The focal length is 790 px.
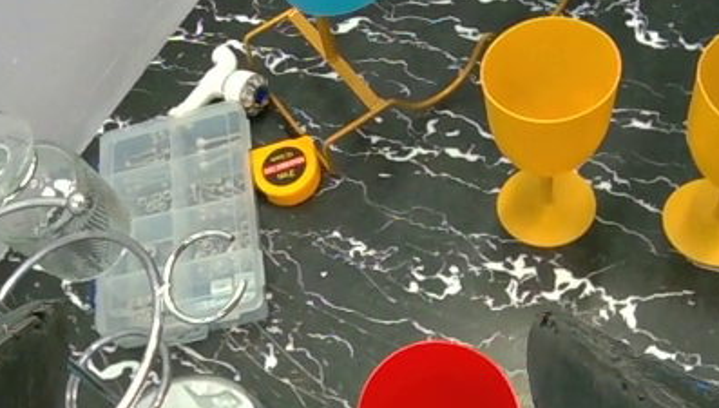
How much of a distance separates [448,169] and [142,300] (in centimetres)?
27.3

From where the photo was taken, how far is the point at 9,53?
64.8 cm

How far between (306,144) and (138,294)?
0.192 metres

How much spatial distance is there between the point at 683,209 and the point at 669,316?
0.086 m

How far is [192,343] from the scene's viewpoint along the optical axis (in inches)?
24.50

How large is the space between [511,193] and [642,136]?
0.381 feet

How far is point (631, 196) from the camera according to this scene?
62.3 cm

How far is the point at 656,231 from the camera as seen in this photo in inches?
23.81

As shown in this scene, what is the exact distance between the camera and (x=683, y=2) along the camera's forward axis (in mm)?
712

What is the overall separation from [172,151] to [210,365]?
0.188 metres

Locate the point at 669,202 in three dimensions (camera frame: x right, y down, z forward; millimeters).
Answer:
(234, -1, 610)

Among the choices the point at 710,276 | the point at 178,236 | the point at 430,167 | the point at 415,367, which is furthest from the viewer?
the point at 430,167

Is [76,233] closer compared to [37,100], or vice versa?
[76,233]

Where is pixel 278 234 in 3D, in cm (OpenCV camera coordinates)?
(-7.0, 2.6, 66.1)

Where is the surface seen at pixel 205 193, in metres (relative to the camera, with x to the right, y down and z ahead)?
(-0.128, -0.009, 0.643)

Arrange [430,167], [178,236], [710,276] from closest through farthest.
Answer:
[710,276], [178,236], [430,167]

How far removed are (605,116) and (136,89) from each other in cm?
47.6

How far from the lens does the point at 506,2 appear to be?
75.0 cm

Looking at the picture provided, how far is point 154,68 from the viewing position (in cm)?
79.0

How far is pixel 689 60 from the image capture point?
0.678 meters

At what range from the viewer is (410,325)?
59.9 cm

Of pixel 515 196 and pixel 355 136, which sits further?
pixel 355 136

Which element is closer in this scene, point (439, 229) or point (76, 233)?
point (76, 233)
